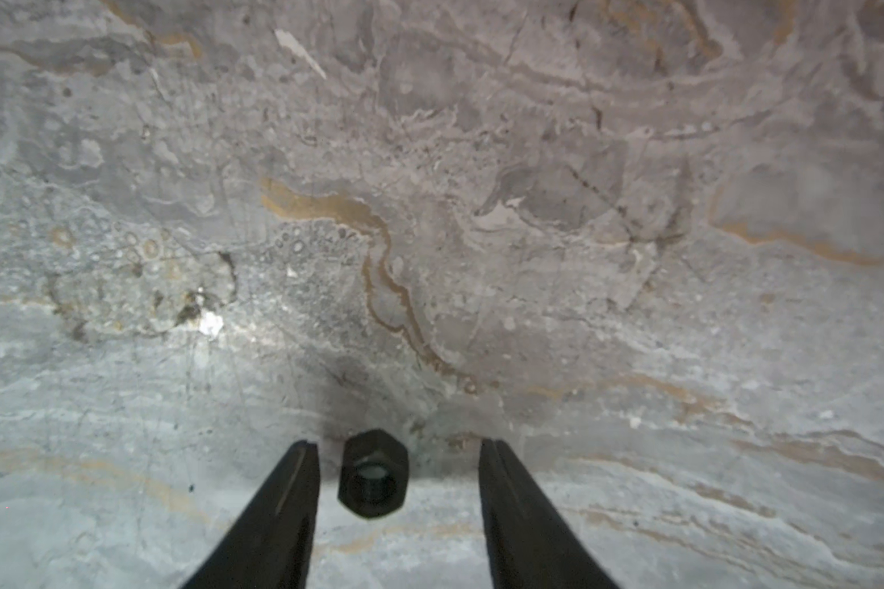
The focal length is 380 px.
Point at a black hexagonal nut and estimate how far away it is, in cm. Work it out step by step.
Position in the image: (373, 488)
Endpoints: (341, 470), (408, 477)
Size in the image = sqrt((408 - 341)**2 + (477 - 470)**2) = 67 px
Real size ~ 1.7 cm
Depth = focal length * real size / size in the image = 380 * 1.7 / 67 = 9.6 cm
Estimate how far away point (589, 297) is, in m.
0.10
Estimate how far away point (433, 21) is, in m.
0.09
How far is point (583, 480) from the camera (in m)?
0.11
